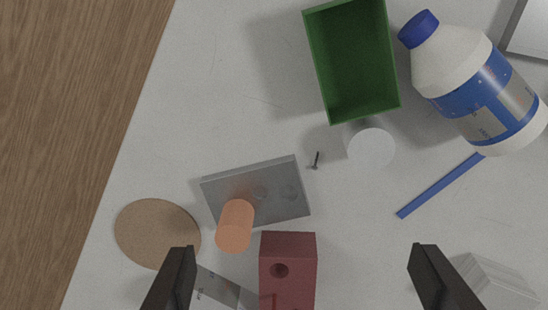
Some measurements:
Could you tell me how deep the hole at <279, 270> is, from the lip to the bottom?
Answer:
1.2 cm
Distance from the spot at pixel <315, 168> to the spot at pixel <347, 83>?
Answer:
9.1 cm
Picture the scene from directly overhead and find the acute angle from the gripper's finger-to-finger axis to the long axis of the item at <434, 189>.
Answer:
47°
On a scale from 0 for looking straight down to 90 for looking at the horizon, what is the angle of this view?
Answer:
24°
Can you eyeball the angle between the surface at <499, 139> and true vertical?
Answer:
63°
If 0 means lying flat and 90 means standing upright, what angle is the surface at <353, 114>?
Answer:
90°
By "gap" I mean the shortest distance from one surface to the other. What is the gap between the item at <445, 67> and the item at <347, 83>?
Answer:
0.8 cm
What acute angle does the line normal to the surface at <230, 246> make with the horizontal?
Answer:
90°
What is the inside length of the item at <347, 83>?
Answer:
9.2 cm
